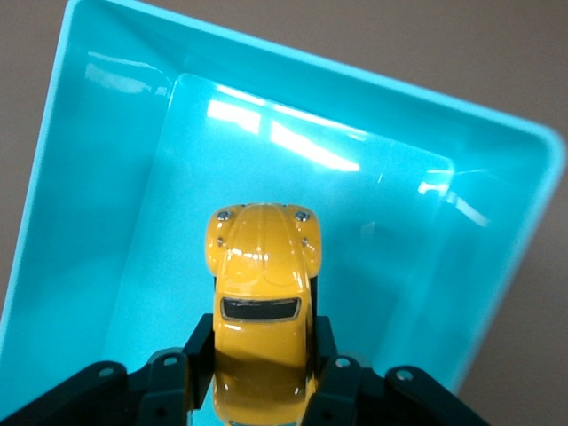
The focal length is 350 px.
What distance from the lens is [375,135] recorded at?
247mm

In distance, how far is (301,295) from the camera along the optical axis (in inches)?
5.09

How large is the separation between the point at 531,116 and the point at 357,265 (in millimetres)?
157

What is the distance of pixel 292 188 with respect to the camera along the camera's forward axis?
26.3cm

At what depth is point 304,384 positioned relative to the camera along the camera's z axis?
13.0 centimetres

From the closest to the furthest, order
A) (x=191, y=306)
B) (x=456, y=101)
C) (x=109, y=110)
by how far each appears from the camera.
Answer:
(x=456, y=101) < (x=109, y=110) < (x=191, y=306)

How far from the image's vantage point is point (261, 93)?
250 millimetres

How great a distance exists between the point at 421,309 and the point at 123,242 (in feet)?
0.763

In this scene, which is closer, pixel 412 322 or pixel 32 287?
pixel 32 287

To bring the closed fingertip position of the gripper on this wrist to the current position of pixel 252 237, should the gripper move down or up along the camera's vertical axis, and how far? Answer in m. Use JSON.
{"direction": "up", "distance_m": 0.054}

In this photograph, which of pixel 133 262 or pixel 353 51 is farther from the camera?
pixel 133 262

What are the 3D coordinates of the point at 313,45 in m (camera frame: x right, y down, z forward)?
(0.020, -0.124, 0.248)

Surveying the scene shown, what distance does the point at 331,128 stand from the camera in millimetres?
253

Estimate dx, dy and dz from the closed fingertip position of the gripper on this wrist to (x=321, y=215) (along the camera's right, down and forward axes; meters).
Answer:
(0.037, -0.063, 0.097)

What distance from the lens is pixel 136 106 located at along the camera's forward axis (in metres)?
0.238

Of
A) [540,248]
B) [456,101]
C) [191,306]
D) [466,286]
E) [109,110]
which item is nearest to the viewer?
[456,101]

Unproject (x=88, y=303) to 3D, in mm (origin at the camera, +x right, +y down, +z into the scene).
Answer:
(-153, 66, 262)

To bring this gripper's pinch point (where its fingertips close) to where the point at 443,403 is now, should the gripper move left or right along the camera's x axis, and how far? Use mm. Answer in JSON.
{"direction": "right", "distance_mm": 54}

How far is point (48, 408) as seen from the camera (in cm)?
9.6

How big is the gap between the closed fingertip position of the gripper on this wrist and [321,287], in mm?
109

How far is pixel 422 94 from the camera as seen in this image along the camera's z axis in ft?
0.513

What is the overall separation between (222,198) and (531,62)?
236mm

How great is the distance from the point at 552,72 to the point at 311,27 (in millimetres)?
165

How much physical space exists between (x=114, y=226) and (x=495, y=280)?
253 mm

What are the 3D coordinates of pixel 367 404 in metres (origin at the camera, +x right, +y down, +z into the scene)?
(0.025, 0.058, 0.105)

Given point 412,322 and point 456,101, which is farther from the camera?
point 412,322

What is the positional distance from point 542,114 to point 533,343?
0.163m
